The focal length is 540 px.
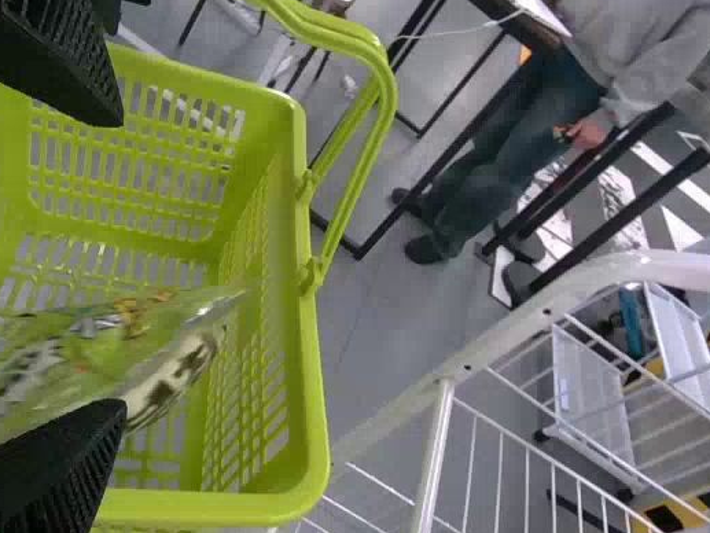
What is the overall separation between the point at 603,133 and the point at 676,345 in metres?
0.720

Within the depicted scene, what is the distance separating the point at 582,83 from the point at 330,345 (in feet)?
3.463

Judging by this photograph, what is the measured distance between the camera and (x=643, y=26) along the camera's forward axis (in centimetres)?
136.9

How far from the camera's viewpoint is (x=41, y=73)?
0.401 feet

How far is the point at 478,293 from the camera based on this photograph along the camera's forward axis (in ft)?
7.160

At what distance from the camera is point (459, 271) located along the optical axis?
220.3 cm

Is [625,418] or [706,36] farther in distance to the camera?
[625,418]

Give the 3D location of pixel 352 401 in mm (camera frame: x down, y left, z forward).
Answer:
(388, 9, 1555)

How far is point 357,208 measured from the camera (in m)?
2.038

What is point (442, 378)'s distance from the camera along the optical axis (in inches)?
15.50

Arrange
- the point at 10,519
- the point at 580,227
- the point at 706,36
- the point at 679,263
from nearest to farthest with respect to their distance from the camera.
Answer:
the point at 10,519, the point at 679,263, the point at 706,36, the point at 580,227

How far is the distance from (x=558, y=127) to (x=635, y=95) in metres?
0.256

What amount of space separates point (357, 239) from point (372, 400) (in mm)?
603

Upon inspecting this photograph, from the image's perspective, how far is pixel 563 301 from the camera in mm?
328

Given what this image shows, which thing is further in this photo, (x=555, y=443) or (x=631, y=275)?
(x=555, y=443)

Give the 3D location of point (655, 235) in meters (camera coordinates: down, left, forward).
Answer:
(-0.212, -2.051, 3.728)

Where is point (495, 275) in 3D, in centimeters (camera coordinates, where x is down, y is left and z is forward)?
(3.8, -59.0, 230.8)

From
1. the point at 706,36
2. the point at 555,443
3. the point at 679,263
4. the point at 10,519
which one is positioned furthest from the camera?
the point at 555,443

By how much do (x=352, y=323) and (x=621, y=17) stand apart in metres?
1.125

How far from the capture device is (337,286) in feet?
5.866

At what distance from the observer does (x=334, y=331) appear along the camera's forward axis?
1.669m

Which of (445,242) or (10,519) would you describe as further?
(445,242)

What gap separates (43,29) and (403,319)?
1.783m
